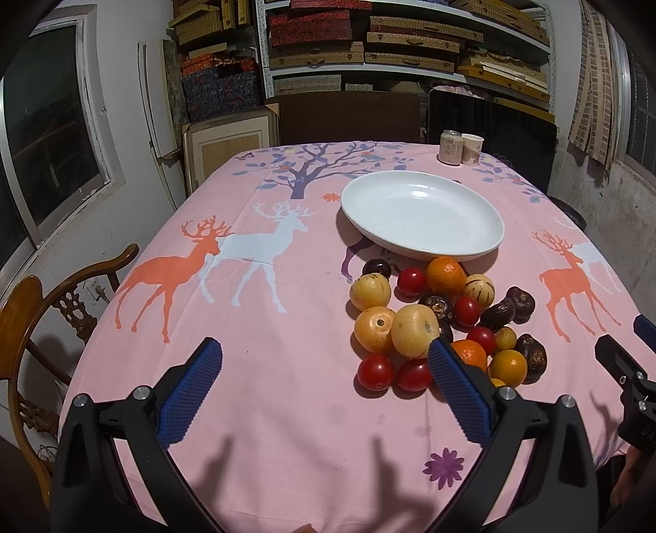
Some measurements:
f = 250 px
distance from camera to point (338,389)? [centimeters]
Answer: 19.3
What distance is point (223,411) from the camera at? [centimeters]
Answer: 17.4
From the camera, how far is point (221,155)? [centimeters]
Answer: 135.4
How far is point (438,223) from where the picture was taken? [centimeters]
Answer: 35.7
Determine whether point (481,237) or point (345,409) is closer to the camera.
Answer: point (345,409)
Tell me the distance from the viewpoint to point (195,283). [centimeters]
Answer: 28.7
